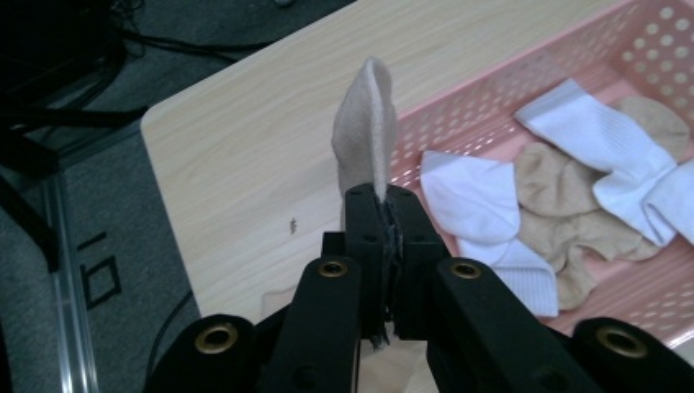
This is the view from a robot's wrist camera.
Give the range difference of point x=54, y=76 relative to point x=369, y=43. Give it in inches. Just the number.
33.5

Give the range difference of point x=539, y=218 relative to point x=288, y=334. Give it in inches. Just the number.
9.6

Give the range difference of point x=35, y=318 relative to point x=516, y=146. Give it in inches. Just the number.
27.5

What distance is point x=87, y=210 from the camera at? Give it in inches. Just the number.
44.9

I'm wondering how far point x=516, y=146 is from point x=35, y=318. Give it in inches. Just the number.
52.8

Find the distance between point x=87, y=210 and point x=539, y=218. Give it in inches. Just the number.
51.5

